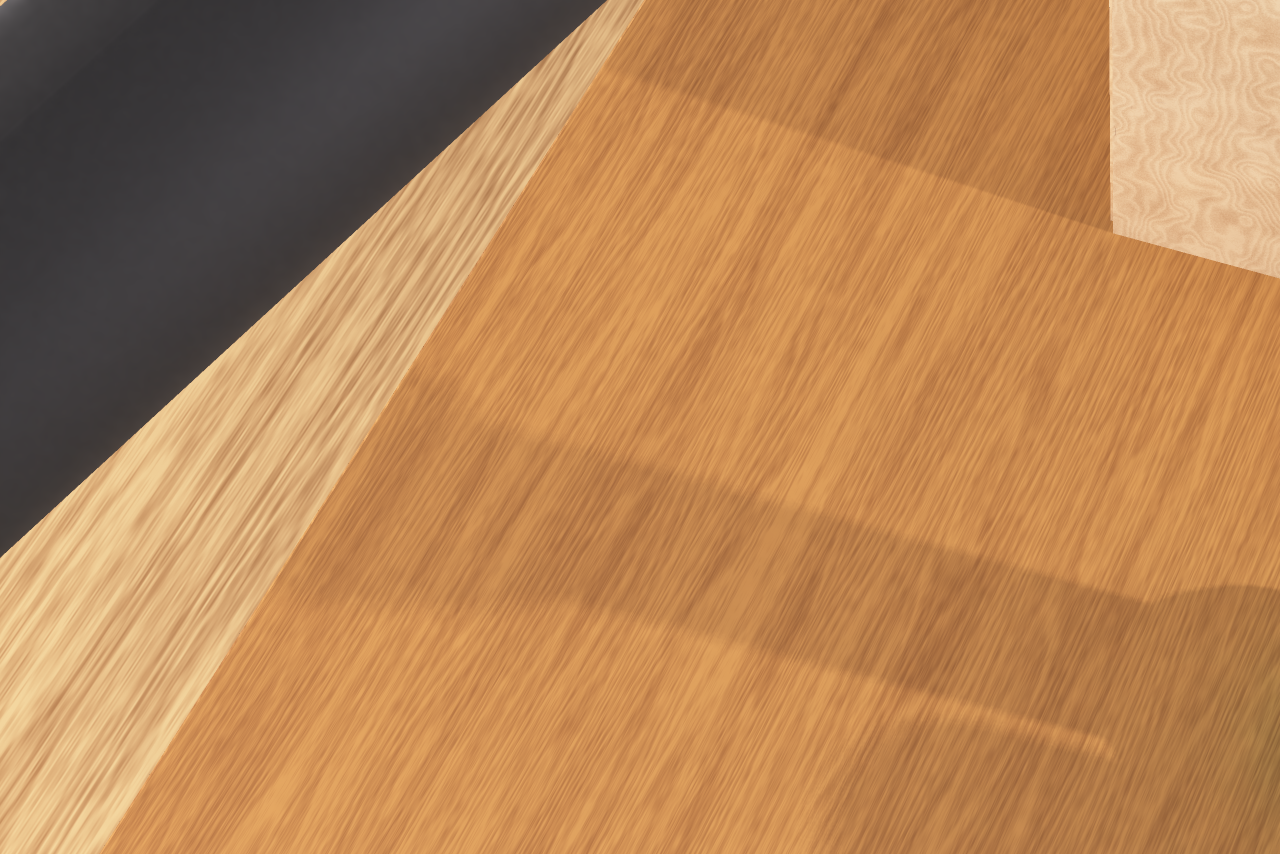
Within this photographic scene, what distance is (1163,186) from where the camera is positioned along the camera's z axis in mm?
1068

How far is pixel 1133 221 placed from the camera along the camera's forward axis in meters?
1.094

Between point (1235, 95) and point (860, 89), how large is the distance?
21.4 cm

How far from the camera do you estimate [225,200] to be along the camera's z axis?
0.347 metres

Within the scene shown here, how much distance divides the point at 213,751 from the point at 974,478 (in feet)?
1.040

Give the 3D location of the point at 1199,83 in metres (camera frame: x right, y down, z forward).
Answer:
(0.215, -0.132, 1.010)

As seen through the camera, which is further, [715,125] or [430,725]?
[715,125]

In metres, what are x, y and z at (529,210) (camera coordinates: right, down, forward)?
(-0.049, -0.095, 1.162)

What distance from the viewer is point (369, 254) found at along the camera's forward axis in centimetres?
212.5

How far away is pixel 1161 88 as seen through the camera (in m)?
1.022

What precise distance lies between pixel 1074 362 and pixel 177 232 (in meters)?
0.763

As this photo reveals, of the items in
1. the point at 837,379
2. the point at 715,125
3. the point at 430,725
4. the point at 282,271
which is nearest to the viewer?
the point at 282,271

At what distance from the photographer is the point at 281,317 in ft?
6.890

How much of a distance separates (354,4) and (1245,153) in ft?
2.420

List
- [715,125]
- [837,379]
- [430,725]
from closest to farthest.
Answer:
[430,725] → [837,379] → [715,125]

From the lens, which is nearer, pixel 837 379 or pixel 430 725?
pixel 430 725

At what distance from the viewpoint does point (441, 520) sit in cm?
107.1

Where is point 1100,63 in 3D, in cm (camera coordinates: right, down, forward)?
(20.3, -16.0, 116.3)

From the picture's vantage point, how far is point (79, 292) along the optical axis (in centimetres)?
34.3

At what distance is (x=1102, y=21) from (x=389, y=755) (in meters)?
0.463

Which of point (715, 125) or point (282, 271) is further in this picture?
point (715, 125)

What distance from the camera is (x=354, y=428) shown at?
6.640ft

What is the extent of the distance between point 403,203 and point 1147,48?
1.208 m
